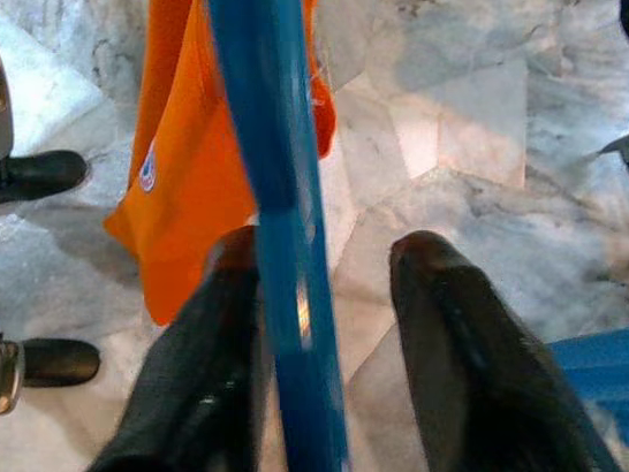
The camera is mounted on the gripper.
Query: distance camera point 128,343
Measure in centimetres. A rough figure will do.
Result: ~69 cm
Query: distance camera point 438,160
Measure in centimetres. A rough figure will do.
Result: ~93 cm
Query: distance camera point 535,175
Measure in centimetres. A rough figure will do.
Result: ~99 cm
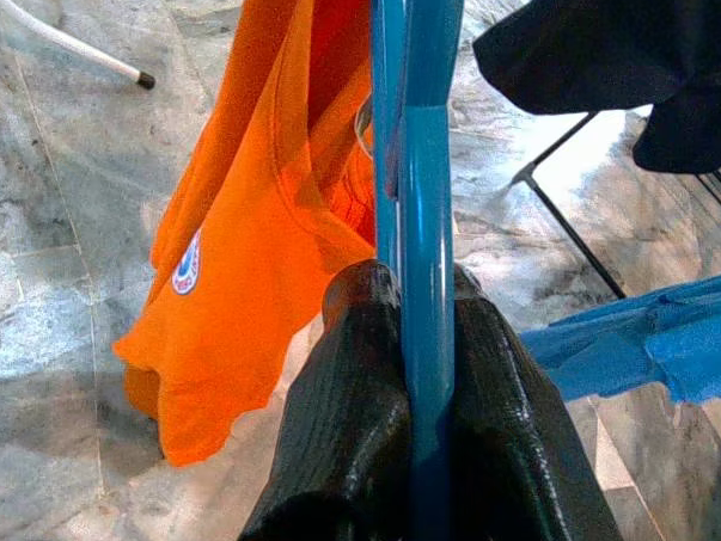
Query: distance camera point 374,92
Measure in centimetres. A rough figure will do.
Result: ~12 cm
Query: distance camera point 173,505
Measure in centimetres. A rough figure will do.
Result: ~68 cm
Query: distance camera point 506,287
Measure in centimetres. A rough figure will do.
Result: ~105 cm
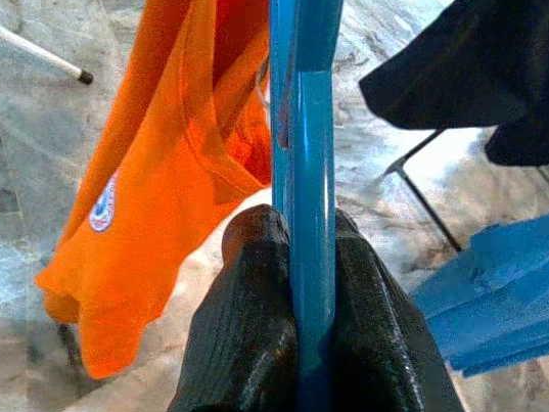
Query: distance camera point 405,112
Measure in centimetres. A rough figure will do.
Result: ~66 cm
Query: distance camera point 383,211
Measure in centimetres. A rough figure will do.
Result: ~117 cm
Query: distance camera point 300,380
Measure in centimetres. A rough figure will do.
Result: ~6 cm
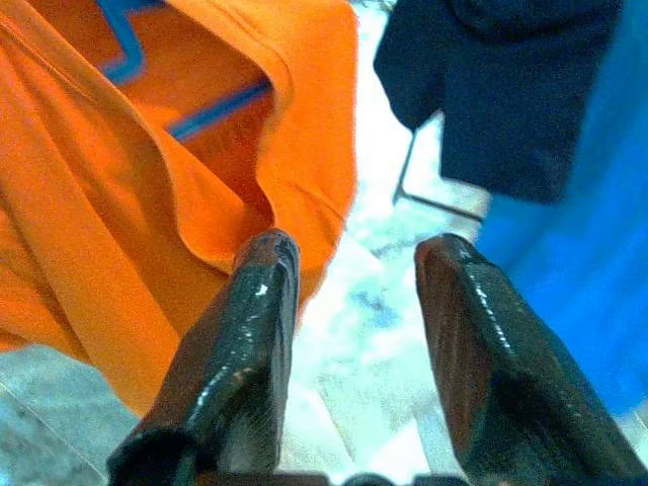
Query: distance camera point 285,245
Measure in centimetres. A rough figure will do.
Result: ~9 cm
Query: distance camera point 317,401
Measure in centimetres. A rough figure will do.
Result: ~79 cm
Query: distance camera point 396,440
Measure in centimetres. A rough figure will do.
Result: ~75 cm
